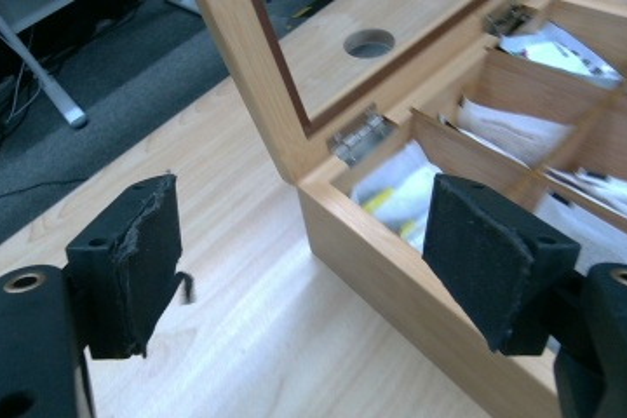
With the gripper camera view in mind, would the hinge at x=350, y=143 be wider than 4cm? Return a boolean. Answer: False
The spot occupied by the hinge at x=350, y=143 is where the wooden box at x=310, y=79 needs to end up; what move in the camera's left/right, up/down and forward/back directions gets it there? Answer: 0.8cm right, 8.8cm down and 15.5cm back
